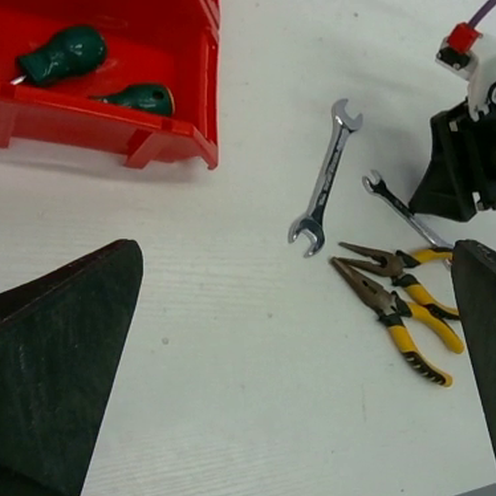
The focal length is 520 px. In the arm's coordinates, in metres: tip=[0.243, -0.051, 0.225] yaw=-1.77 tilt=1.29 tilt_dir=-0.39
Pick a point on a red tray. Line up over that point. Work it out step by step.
Red tray: pixel (86, 126)
Spot straight below the gripper: (101, 322)
Gap right in the image ≈ -0.035 m
Gap up in the image ≈ 0.113 m
Image right, in the arm's axes = (cos(yaw), sin(yaw)) = (cos(-1.77), sin(-1.77)) = (-0.198, -0.980)
Image up, in the arm's axes = (-sin(yaw), cos(yaw)) = (0.980, -0.198)
Move = gap right · image right + gap up · image up = -0.035 · (-0.198, -0.980) + 0.113 · (0.980, -0.198) = (0.118, 0.012) m
Goal = tip + move = (0.243, -0.051) + (0.118, 0.012) = (0.361, -0.039) m
Distance to move = √(0.118² + 0.012²) = 0.119 m
Lined up already (within 0.02 m)? 0.119 ≥ 0.02, so no
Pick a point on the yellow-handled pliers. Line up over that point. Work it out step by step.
Yellow-handled pliers: pixel (398, 312)
Spot straight below the gripper: (101, 322)
Gap right in the image ≈ 0.251 m
Gap up in the image ≈ 0.023 m
Image right, in the arm's axes = (cos(yaw), sin(yaw)) = (cos(-1.77), sin(-1.77)) = (-0.198, -0.980)
Image up, in the arm's axes = (-sin(yaw), cos(yaw)) = (0.980, -0.198)
Move = gap right · image right + gap up · image up = 0.251 · (-0.198, -0.980) + 0.023 · (0.980, -0.198) = (-0.027, -0.251) m
Goal = tip + move = (0.243, -0.051) + (-0.027, -0.251) = (0.216, -0.302) m
Distance to move = √((-0.027)² + (-0.251)²) = 0.252 m
Lined up already (within 0.02 m)? 0.252 ≥ 0.02, so no
